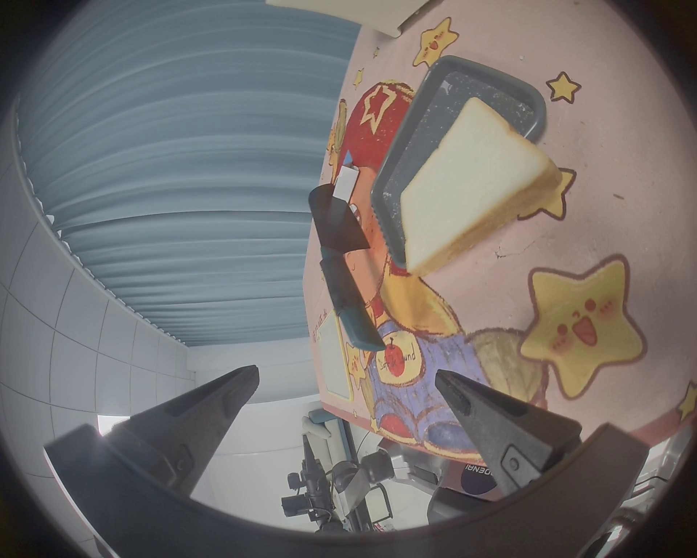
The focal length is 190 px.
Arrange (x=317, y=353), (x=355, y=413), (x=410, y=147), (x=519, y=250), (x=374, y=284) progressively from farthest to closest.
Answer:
(x=317, y=353)
(x=355, y=413)
(x=374, y=284)
(x=410, y=147)
(x=519, y=250)

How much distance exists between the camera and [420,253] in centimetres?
11.1

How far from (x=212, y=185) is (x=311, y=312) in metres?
0.89

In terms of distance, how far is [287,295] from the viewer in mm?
2057

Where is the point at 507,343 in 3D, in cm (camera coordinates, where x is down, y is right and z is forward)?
(3.8, 9.2, 8.5)

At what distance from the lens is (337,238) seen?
22.9 cm

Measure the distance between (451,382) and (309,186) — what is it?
1138mm

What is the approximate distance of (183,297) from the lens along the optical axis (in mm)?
1586

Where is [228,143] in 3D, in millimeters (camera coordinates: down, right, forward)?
(-640, -566, 677)

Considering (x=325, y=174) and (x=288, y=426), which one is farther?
(x=288, y=426)

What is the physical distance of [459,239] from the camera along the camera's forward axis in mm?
84

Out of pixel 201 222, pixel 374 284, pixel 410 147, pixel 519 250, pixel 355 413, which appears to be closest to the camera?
pixel 519 250

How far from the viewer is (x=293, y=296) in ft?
6.91

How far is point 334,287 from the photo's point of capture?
0.18 meters

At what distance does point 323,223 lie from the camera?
23.9 cm

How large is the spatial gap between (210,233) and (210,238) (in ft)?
0.18

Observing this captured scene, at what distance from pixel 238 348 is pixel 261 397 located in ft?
3.40

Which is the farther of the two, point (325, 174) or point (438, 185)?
point (325, 174)

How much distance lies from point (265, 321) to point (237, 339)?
41.08 inches

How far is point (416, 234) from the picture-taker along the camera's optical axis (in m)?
0.12

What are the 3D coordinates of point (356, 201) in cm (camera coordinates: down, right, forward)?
(-11.5, 1.3, 27.1)

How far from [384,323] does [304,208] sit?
3.419 ft

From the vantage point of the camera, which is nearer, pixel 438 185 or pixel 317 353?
pixel 438 185
